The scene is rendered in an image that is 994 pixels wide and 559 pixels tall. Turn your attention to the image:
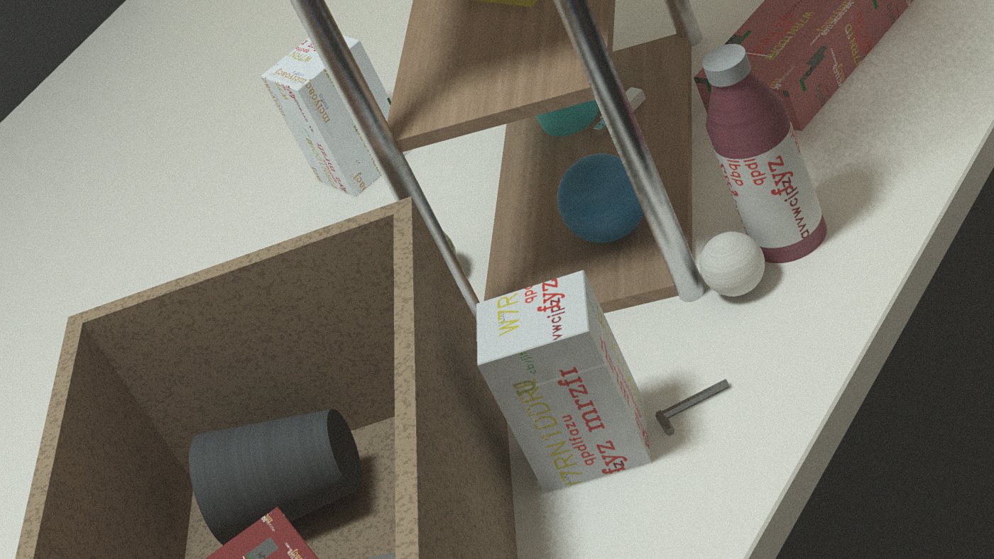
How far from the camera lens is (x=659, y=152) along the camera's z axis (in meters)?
1.431

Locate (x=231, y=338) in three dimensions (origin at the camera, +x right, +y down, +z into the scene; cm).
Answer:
(-18.5, 4.1, 126.9)

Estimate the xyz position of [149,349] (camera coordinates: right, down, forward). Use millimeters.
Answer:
(-243, 49, 1272)

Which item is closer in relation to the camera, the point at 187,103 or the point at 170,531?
the point at 170,531

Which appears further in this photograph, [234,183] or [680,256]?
[234,183]

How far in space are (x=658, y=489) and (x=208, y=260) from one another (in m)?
0.563

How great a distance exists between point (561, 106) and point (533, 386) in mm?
194

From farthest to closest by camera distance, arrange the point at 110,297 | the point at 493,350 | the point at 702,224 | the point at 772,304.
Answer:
the point at 110,297 → the point at 702,224 → the point at 772,304 → the point at 493,350

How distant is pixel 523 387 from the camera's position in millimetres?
1148

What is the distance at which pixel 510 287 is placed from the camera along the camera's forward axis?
1.373 m

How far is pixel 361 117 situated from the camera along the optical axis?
47.84 inches

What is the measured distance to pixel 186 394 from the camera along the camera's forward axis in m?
1.299

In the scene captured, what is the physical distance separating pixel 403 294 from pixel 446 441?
0.337ft

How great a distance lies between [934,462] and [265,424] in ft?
3.482

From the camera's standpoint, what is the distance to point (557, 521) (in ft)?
3.885

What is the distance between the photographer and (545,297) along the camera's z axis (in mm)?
1160

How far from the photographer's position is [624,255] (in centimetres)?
135.0
